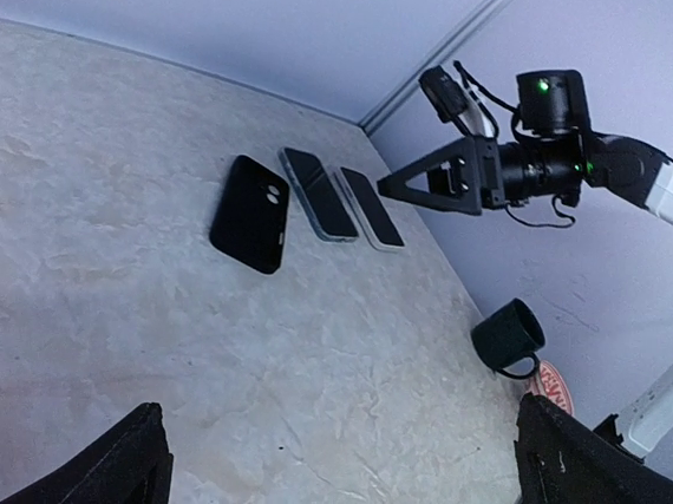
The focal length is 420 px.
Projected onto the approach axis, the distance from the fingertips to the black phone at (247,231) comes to 30.2 centimetres.
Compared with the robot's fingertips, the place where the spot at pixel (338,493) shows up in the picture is lower.
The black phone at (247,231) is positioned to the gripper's left.
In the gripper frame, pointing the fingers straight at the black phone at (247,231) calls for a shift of 8.9 centimetres left and 10.3 centimetres down.
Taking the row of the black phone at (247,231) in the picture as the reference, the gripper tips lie below it.
